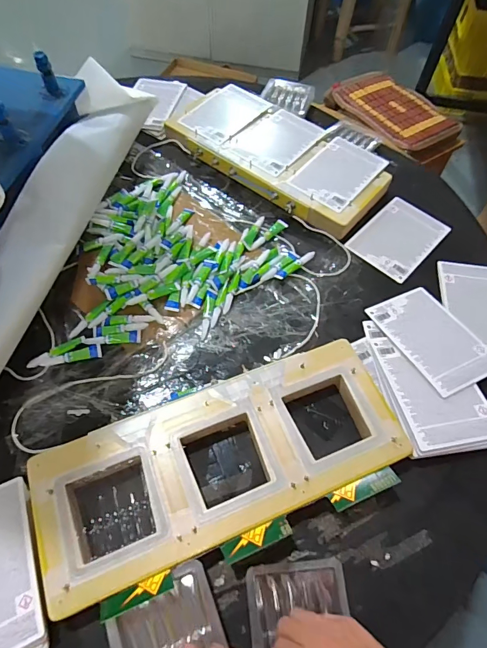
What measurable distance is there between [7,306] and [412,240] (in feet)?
2.089

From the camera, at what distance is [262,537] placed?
42.4cm

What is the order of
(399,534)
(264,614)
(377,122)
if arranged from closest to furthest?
(264,614) < (399,534) < (377,122)

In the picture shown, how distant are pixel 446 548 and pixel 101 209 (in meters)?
0.692

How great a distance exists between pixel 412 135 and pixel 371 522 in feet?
3.299

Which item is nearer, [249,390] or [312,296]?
[249,390]

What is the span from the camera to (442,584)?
0.445 m

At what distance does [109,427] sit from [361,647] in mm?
335

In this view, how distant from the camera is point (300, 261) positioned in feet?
2.123

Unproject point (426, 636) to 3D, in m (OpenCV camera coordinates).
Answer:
(0.190, 0.327, 0.414)

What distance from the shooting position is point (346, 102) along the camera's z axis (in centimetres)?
116.5

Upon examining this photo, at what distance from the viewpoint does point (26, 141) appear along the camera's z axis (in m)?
0.583

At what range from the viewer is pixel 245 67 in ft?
7.325

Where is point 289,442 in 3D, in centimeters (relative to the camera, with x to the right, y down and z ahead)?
(5.5, 14.3, 47.7)

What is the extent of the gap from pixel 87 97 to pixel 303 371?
0.586 meters

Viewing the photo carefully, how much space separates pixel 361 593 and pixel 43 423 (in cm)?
43.0

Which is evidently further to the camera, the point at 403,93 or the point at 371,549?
the point at 403,93

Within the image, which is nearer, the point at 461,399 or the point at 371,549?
the point at 371,549

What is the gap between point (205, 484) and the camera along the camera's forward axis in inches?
19.08

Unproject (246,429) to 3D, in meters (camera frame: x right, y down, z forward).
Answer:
(0.004, 0.137, 0.515)

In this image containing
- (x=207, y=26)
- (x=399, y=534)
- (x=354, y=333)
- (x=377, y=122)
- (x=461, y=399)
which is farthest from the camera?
(x=207, y=26)

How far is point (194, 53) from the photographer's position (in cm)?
228.0

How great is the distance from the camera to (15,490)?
47.3 centimetres
